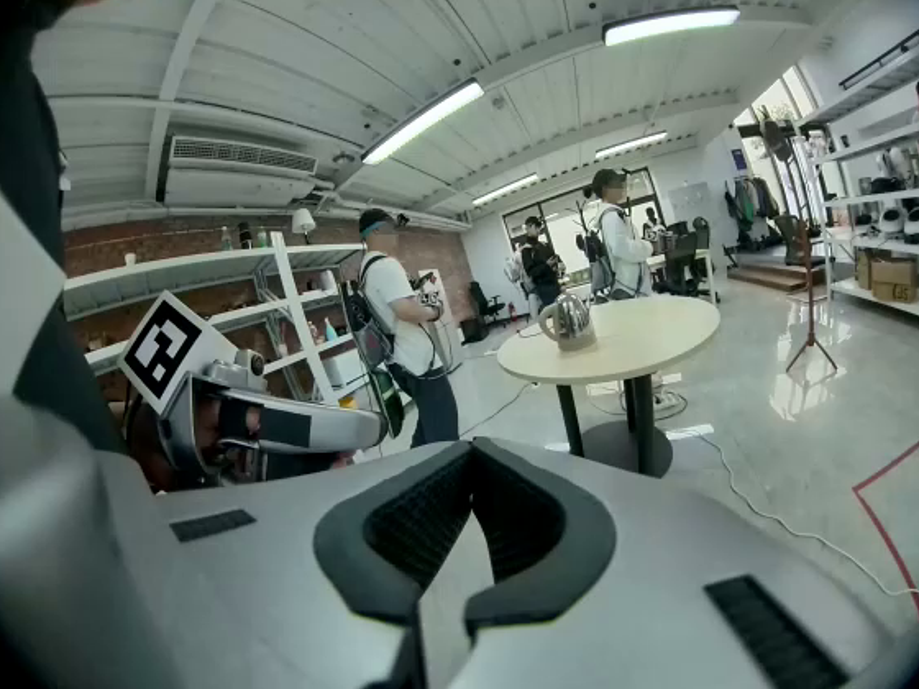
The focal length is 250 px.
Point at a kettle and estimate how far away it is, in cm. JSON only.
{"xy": [573, 325], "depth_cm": 90.9}
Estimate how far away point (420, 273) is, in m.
3.502
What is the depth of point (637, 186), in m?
4.588
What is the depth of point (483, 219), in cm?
565.4
